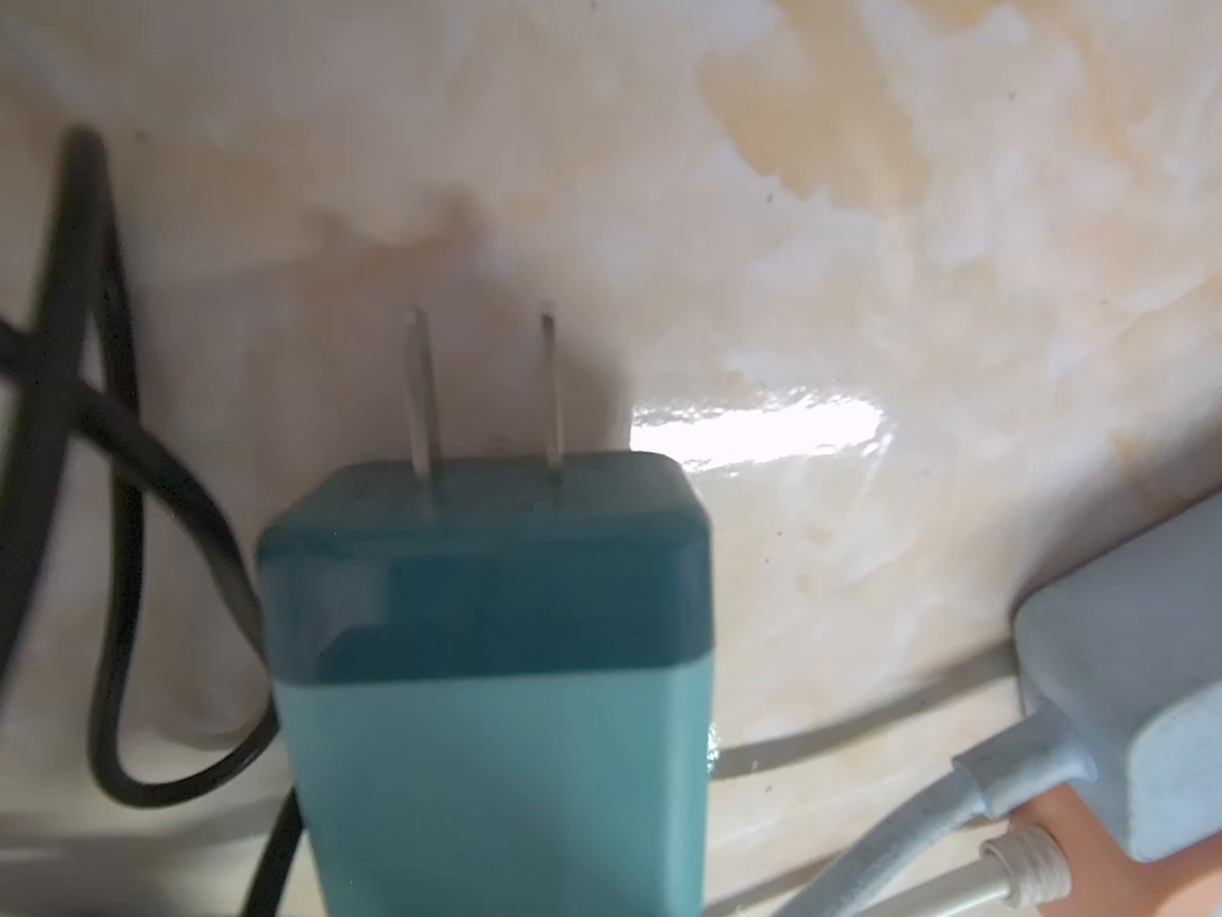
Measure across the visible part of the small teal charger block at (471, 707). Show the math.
Actual span ≈ 3.8 cm
Edge pixels: (280, 716), (711, 698)
Span in pixels = √((711 - 280)² + (716 - 698)²) = 431 px
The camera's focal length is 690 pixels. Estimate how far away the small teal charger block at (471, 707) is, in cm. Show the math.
Depth = focal length · actual span / span in pixels = 690 · 3.8 / 431 = 6.1 cm
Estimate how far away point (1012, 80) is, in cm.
7.3
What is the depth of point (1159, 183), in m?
0.082
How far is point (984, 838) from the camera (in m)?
0.148
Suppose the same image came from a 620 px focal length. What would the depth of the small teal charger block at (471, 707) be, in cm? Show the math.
Depth = focal length · actual span / span in pixels = 620 · 3.8 / 431 = 5.5 cm
